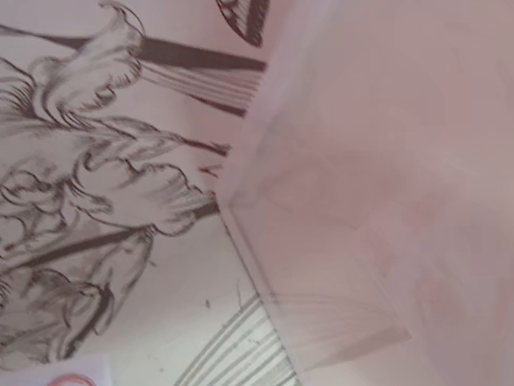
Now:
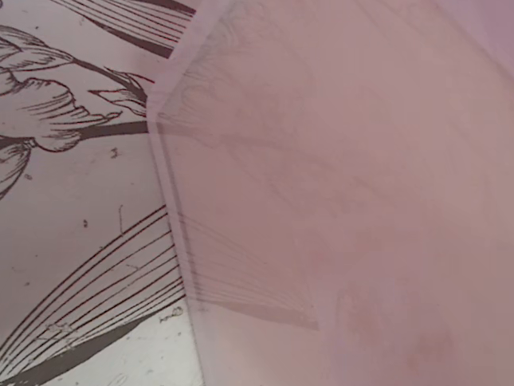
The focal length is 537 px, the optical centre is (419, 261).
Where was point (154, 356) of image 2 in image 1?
out of view
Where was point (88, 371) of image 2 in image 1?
out of view
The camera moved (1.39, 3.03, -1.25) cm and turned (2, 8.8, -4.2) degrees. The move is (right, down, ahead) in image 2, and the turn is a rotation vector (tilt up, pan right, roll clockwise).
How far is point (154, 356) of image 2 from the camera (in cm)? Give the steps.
Same point in image 1: out of view, so can't triangulate
Estimated depth ≈ 21.8 cm
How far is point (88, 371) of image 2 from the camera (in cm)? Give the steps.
Same point in image 1: out of view, so can't triangulate
Estimated depth ≈ 20.8 cm
